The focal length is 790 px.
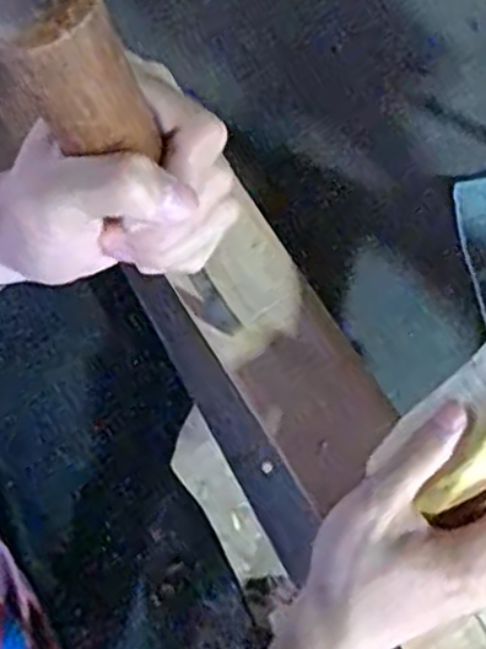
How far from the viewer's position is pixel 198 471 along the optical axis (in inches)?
48.42

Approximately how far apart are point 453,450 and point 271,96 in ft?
0.901

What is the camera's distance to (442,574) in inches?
15.06

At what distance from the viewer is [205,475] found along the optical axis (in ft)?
4.041

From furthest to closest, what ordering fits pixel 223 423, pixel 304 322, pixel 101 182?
pixel 223 423, pixel 304 322, pixel 101 182

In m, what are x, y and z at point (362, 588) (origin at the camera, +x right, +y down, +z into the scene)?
(0.057, 0.122, 0.388)

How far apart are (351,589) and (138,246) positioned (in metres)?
0.203

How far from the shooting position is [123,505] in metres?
0.546

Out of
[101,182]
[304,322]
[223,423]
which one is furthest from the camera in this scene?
[223,423]

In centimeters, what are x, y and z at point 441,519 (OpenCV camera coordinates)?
(9.8, 9.4, 40.1)

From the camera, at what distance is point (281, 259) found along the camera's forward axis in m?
0.502

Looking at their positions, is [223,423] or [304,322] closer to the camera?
[304,322]

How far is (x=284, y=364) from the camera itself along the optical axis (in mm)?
477

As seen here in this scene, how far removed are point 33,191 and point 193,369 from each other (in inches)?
12.33

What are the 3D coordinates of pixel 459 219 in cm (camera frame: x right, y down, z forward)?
(14.3, -6.9, 50.8)

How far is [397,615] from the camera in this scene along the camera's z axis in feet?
1.271

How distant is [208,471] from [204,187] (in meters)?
0.994

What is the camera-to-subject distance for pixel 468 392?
0.397m

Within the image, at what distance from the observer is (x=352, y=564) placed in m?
0.392

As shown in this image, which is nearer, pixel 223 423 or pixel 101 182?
pixel 101 182

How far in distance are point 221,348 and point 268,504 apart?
0.124 m

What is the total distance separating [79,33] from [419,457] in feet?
0.881

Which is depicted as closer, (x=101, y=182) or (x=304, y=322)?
(x=101, y=182)
